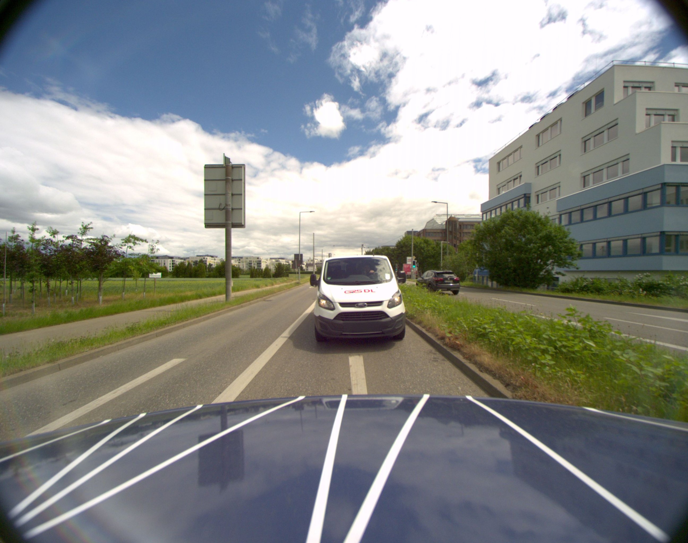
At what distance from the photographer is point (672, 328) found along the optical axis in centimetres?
662

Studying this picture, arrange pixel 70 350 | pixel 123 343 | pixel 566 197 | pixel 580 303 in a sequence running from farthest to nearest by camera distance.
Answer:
1. pixel 566 197
2. pixel 580 303
3. pixel 123 343
4. pixel 70 350

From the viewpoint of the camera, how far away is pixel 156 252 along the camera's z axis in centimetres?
1980

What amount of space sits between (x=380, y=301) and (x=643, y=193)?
28.4 meters

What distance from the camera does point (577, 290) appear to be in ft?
59.7

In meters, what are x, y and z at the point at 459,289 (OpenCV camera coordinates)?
(6.37, 0.87, 13.53)

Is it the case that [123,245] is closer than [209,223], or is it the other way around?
[209,223]

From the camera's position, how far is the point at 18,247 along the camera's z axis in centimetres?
1962

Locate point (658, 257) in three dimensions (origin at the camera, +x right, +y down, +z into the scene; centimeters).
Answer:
(2390, -130, 1844)

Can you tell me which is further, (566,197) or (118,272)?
(566,197)

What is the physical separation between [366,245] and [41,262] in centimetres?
3547

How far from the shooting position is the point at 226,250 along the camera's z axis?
1271cm

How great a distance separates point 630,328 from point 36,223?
35.3 m

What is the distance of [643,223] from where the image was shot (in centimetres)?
1937

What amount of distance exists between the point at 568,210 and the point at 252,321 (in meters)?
33.4

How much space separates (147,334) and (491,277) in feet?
70.3

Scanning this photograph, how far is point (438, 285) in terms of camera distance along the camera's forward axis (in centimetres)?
1438

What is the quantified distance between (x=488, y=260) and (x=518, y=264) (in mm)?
3555

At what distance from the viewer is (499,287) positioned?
1814 cm

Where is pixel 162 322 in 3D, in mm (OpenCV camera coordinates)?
(-5460, 1452, 7202)

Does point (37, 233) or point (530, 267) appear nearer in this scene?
point (530, 267)

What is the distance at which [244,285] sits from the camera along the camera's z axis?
32.2 m

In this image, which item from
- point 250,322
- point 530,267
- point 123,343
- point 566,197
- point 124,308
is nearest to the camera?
point 123,343
